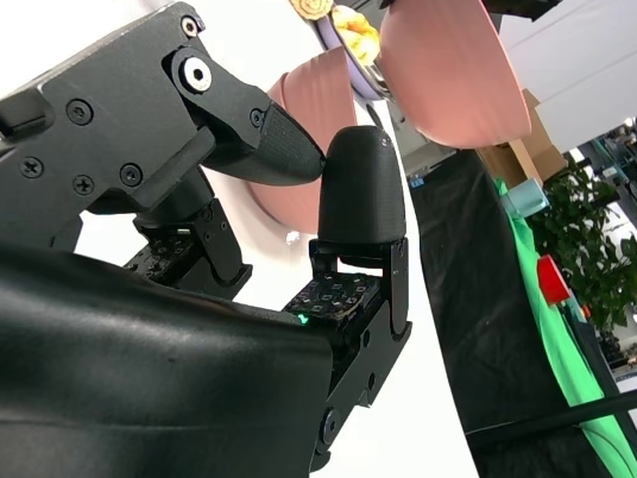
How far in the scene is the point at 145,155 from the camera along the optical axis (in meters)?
0.08

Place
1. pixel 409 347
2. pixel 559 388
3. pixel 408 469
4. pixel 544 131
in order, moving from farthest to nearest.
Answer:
pixel 544 131 → pixel 559 388 → pixel 409 347 → pixel 408 469

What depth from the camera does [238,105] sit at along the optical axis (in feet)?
0.32

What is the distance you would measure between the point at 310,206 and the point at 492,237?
0.75m

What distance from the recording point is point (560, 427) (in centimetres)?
70.9

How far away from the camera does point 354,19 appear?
74.6 centimetres

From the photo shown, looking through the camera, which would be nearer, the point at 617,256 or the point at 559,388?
the point at 559,388

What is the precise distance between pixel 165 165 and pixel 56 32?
208 mm

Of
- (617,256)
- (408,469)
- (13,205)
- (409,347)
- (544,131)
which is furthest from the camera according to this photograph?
(617,256)

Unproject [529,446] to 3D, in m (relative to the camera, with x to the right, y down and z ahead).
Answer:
(0.337, 0.331, 0.730)

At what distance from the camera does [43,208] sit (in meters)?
0.07

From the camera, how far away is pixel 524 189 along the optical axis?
40.89 inches

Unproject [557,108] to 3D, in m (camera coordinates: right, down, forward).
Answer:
(1.138, -0.619, 2.154)

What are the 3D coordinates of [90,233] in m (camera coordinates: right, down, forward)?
(-0.096, -0.002, 0.202)

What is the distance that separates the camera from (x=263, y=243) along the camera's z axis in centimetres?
32.1

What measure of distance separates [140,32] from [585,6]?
235.1 cm

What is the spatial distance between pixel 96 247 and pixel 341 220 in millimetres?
125

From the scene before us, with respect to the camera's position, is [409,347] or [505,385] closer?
[409,347]

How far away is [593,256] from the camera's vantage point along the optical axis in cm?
327.3

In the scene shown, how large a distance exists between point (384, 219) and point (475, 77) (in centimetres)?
16.6

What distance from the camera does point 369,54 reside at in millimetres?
754

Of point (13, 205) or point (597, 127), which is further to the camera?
point (597, 127)
